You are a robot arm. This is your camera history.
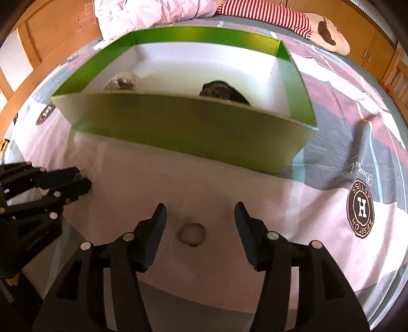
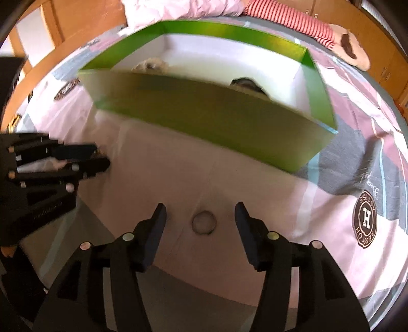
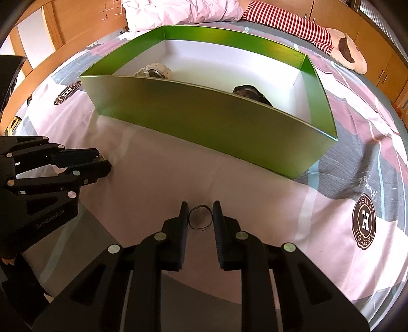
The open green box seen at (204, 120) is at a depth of 0.127 m.
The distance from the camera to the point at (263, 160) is 0.141 m.
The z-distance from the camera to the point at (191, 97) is 0.109 m.
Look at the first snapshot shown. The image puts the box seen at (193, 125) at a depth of 0.111 m.
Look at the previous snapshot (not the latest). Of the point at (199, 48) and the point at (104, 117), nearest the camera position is the point at (104, 117).
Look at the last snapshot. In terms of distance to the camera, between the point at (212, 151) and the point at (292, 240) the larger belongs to the point at (212, 151).
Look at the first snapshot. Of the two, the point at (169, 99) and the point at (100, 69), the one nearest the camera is the point at (169, 99).
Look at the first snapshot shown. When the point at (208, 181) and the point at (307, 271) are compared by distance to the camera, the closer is the point at (307, 271).
